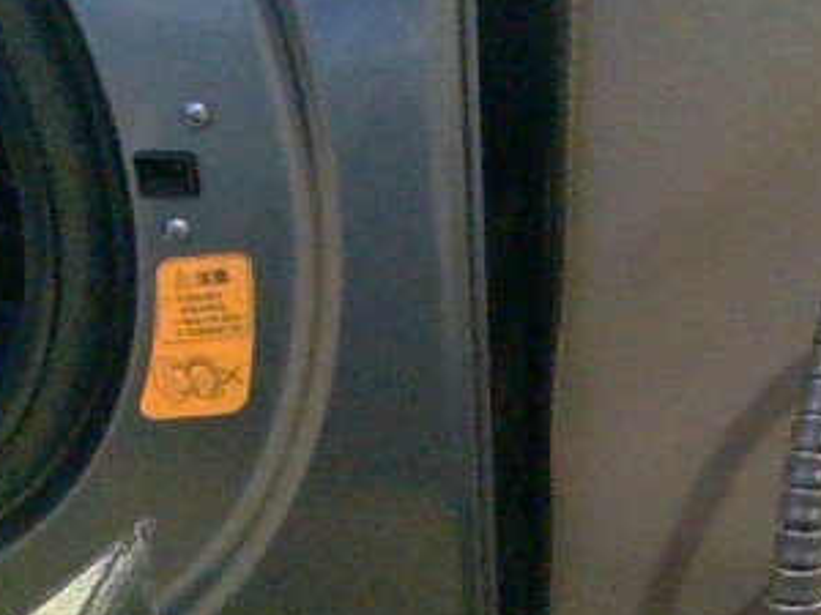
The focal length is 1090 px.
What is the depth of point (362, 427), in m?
0.351
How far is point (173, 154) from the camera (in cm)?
31.3
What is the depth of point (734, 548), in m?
0.398
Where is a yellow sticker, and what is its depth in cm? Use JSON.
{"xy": [201, 353], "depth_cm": 34.7}
